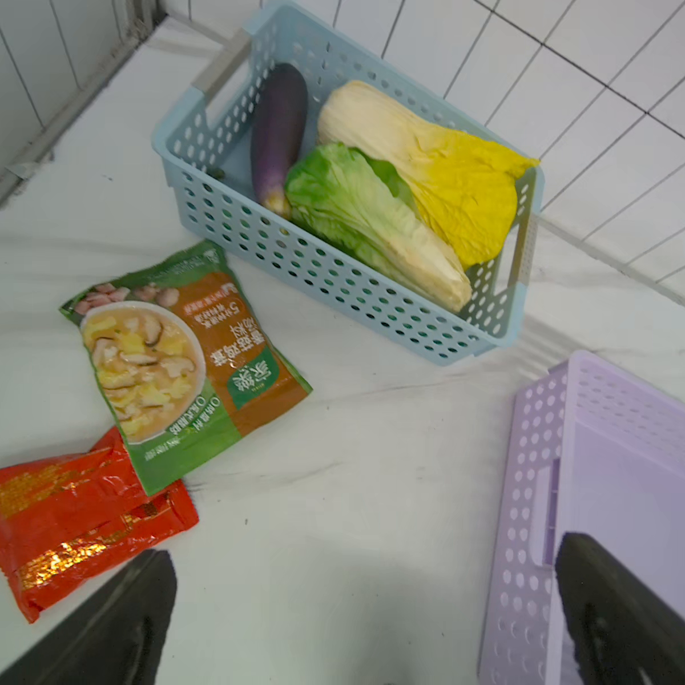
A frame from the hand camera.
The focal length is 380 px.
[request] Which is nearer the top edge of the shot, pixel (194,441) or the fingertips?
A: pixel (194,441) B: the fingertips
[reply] A
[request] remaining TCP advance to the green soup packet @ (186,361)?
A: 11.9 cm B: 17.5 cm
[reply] B
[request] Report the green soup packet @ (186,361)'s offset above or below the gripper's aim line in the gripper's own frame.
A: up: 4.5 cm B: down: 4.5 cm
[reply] B
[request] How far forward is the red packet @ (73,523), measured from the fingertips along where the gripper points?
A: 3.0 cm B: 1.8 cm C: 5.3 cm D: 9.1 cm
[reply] D
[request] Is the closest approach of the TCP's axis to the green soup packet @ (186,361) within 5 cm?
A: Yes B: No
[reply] B
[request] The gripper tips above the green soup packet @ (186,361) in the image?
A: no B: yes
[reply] A
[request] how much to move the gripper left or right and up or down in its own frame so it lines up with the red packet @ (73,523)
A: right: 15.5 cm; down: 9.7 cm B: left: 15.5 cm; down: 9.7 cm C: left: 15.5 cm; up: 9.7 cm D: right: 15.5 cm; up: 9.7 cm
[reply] B
